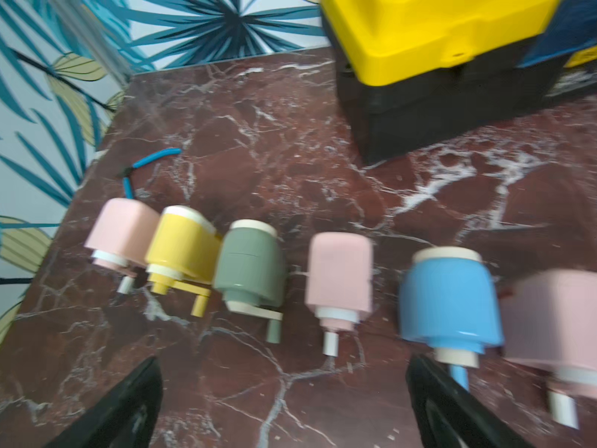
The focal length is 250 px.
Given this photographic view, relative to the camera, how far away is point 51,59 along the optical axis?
437 mm

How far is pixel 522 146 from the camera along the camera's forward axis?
325 millimetres

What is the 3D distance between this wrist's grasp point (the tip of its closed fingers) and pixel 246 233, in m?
0.158

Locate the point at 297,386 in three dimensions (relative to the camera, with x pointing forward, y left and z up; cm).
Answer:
(25.6, 0.2, -15.4)

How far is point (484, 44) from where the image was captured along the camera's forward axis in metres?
0.212

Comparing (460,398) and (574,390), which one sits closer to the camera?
(460,398)

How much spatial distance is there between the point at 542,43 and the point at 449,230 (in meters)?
0.172

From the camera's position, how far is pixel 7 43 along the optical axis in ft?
1.232

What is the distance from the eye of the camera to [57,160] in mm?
449

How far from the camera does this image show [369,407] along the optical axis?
0.241 meters

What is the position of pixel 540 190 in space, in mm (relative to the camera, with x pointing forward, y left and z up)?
(300, -273, 36)

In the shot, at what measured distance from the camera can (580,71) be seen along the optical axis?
28.7 cm

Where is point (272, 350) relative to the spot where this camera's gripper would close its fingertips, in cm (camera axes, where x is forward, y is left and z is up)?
(17.7, 2.4, -7.8)

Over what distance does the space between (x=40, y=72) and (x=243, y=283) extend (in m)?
0.550

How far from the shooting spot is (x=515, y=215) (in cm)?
29.3

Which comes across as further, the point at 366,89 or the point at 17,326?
the point at 17,326

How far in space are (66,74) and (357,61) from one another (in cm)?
57.6

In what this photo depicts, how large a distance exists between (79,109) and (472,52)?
0.658 metres

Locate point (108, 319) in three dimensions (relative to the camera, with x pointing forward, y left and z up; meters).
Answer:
(0.314, 0.248, -0.116)

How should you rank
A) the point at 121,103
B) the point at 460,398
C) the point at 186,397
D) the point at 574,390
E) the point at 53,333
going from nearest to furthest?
the point at 460,398 < the point at 574,390 < the point at 186,397 < the point at 53,333 < the point at 121,103

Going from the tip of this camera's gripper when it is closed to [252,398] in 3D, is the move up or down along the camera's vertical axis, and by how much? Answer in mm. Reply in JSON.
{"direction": "down", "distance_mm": 118}

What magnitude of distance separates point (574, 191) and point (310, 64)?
1.319 ft

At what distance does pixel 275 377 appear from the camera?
0.262 m

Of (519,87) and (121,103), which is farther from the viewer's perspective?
(121,103)

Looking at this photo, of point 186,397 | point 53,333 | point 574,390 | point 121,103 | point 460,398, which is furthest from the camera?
point 121,103

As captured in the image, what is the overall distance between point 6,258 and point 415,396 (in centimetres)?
58.8

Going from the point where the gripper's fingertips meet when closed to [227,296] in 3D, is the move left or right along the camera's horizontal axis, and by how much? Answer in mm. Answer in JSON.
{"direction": "left", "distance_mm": 61}
